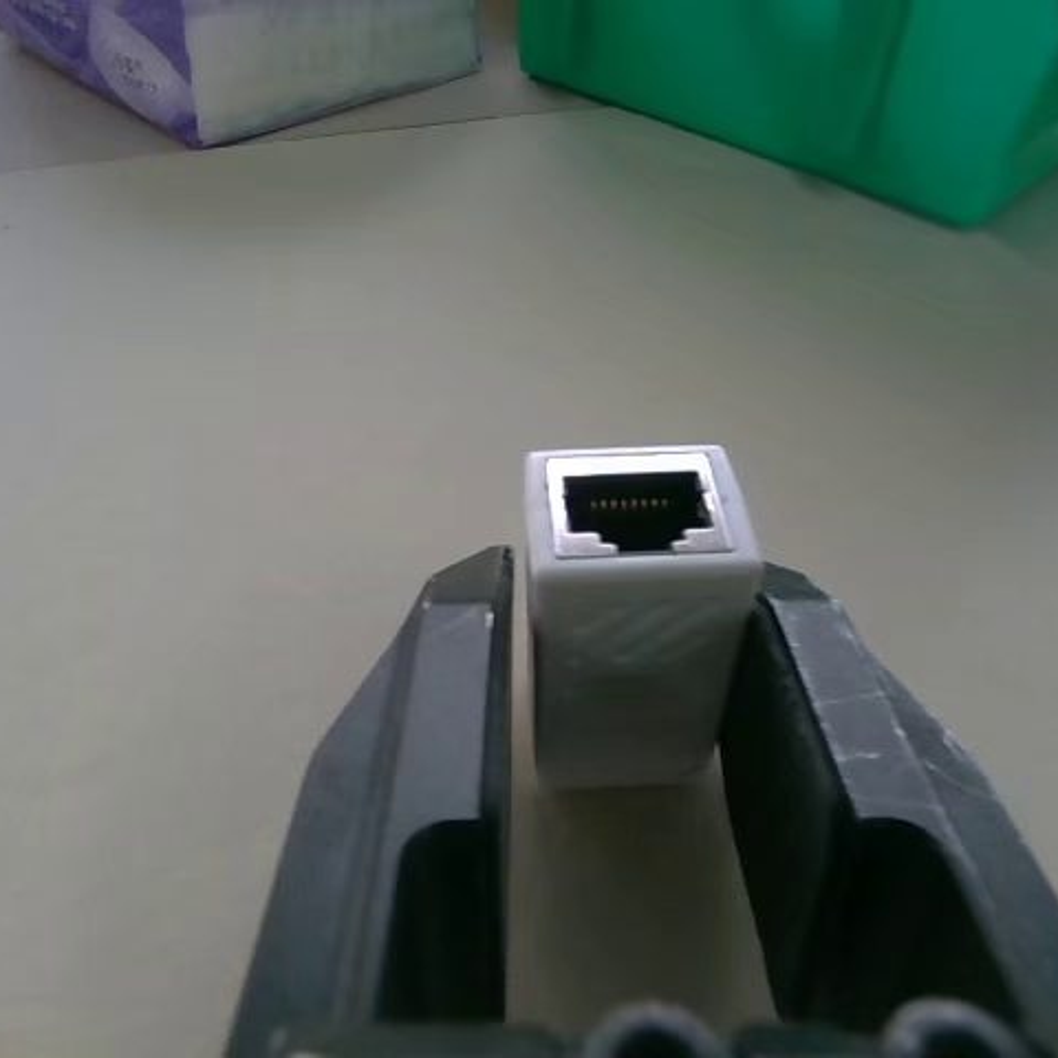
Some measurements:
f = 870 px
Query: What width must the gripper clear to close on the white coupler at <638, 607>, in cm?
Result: 1.9 centimetres
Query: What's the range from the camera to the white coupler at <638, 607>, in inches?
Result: 3.0 inches
